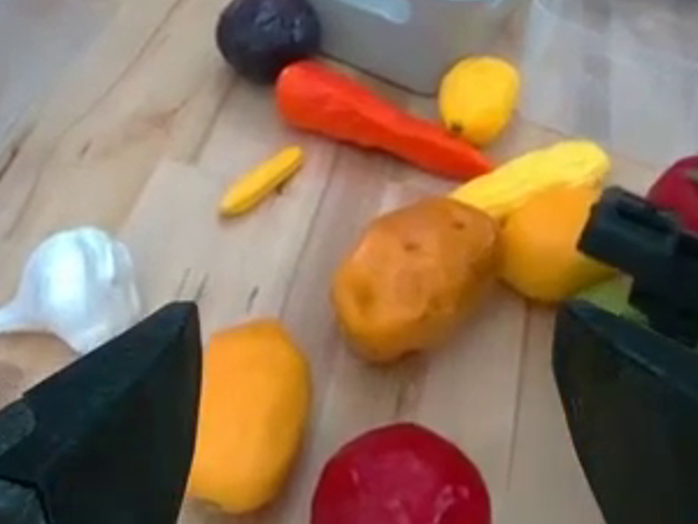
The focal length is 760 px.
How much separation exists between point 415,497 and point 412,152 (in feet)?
0.75

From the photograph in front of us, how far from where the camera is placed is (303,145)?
458mm

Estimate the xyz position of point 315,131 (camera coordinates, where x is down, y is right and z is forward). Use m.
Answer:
(-0.080, -0.021, 0.456)

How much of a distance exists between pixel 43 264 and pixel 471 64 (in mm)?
279

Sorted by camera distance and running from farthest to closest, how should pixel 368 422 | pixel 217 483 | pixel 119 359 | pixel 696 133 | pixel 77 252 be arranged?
1. pixel 696 133
2. pixel 368 422
3. pixel 77 252
4. pixel 217 483
5. pixel 119 359

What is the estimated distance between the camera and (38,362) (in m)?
0.35

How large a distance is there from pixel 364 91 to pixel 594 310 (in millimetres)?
363

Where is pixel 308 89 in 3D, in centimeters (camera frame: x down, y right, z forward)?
(-10.2, -2.5, 43.9)

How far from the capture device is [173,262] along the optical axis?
1.294ft

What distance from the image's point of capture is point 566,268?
0.38m

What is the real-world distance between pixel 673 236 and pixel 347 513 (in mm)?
158

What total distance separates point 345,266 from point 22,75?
26.4 cm

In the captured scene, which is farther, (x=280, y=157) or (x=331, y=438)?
(x=280, y=157)

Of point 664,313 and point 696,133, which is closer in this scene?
point 664,313

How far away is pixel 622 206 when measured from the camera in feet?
0.97

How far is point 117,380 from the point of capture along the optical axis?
7.9cm

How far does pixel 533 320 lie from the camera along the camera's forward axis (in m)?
0.40

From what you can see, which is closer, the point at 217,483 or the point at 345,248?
the point at 217,483

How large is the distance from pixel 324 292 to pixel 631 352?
0.31m

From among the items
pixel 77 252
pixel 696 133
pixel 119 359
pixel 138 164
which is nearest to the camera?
pixel 119 359

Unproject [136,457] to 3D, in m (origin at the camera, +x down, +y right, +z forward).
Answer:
(0.020, -0.022, 0.078)

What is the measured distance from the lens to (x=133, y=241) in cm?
39.9

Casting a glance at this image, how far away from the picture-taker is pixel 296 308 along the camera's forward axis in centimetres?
38.6
